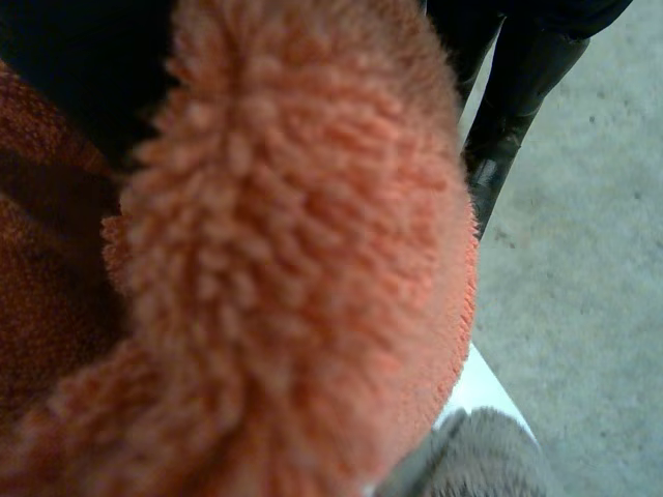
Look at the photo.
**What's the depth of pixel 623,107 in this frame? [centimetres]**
Approximately 45.2 cm.

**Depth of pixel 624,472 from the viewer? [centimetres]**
Approximately 46.5 cm.

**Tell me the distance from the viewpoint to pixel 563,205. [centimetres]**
Approximately 47.9 cm.

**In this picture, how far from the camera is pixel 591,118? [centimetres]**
Approximately 46.4 cm.

